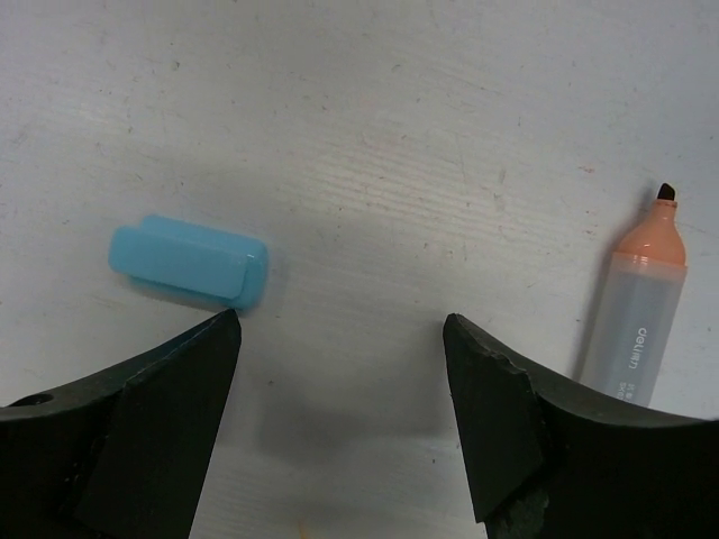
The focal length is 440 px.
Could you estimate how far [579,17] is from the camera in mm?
145

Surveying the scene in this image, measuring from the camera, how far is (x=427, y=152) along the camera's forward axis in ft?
0.48

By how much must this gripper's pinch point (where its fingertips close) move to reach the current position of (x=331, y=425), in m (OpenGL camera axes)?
(-0.004, -0.036, -0.006)

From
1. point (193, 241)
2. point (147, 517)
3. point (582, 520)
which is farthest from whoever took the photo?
point (193, 241)

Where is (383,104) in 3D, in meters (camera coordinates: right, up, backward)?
(0.008, 0.057, -0.146)

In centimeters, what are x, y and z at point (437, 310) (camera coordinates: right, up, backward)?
(2.7, -1.2, -15.3)

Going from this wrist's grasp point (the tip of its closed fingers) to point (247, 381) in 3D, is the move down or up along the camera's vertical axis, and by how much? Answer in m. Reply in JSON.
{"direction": "down", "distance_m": 0.020}

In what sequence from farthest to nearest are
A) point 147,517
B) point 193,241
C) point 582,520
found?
point 193,241 > point 147,517 > point 582,520

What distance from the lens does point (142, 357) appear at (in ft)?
0.33

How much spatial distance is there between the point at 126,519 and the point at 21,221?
0.11 metres

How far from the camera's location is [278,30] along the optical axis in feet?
0.47

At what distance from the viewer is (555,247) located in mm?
153

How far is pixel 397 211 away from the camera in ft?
0.49

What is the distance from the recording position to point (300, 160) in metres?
0.15

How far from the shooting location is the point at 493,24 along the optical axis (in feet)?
0.47

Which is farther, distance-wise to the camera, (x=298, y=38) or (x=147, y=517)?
(x=298, y=38)

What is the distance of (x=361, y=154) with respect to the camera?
14.7 centimetres

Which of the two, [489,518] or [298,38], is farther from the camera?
[298,38]

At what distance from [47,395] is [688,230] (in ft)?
0.63

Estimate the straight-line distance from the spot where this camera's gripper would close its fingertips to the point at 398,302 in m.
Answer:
0.02

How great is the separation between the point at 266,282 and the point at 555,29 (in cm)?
12.9

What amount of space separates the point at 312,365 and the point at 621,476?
0.11 meters

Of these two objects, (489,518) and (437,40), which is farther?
(437,40)

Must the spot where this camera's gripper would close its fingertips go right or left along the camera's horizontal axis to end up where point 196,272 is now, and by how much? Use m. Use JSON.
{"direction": "left", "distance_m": 0.045}

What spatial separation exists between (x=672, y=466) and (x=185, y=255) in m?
0.13

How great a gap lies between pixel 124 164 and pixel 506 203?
129 millimetres

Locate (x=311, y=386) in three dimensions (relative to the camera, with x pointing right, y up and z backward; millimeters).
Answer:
(-17, -39, -154)
